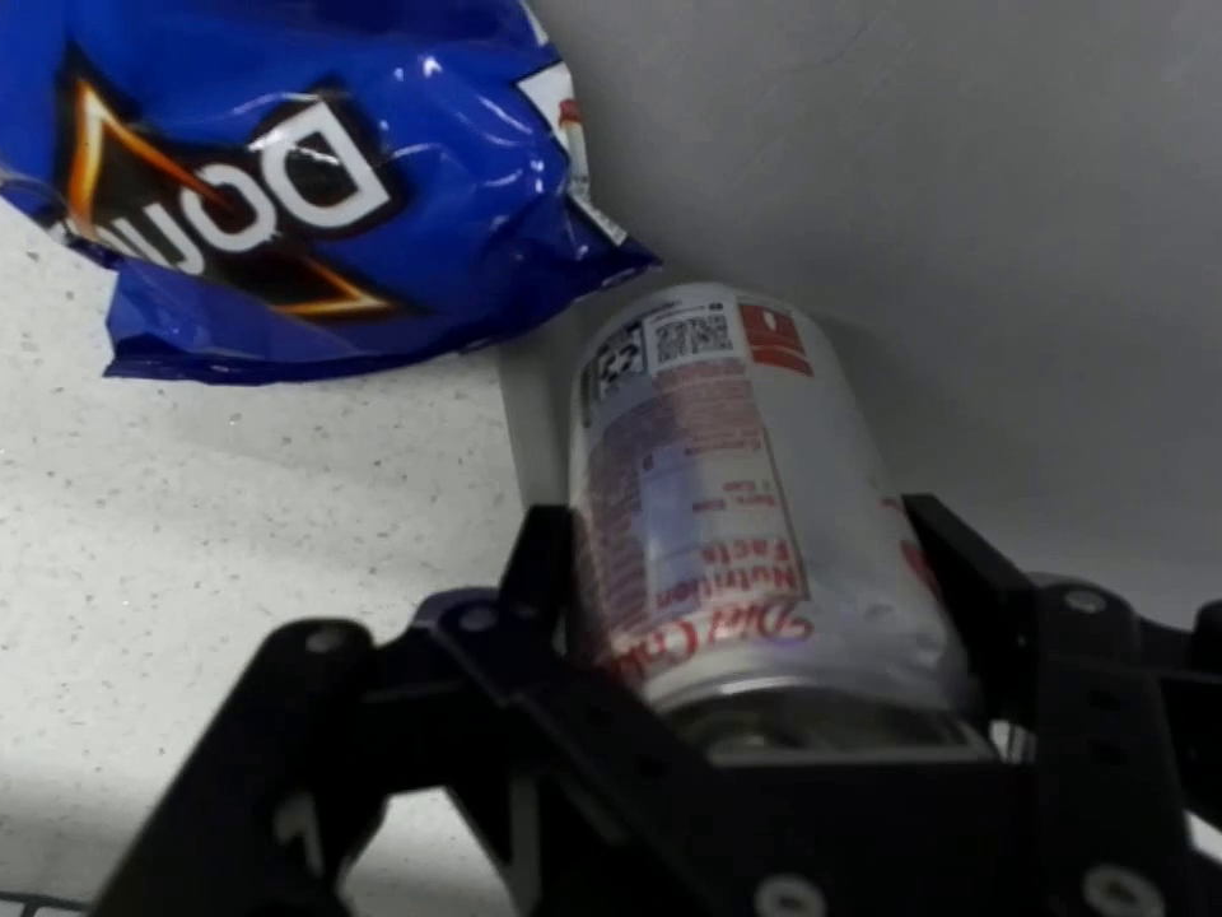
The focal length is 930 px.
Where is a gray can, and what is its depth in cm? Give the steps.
Pixel: (727, 470)
Opposite edges: (576, 543), (901, 508)
Apparent span = sqrt((901 - 576)^2 + (543 - 508)^2) = 327 px
Actual span ≈ 5.2 cm
Distance = focal length * actual span / apparent span = 930 * 5.2 / 327 = 14.8 cm
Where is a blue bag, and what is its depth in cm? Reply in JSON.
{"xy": [449, 164], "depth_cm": 16.4}
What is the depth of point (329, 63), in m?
0.155
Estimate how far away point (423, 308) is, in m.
0.178
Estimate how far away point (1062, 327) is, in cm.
23.4
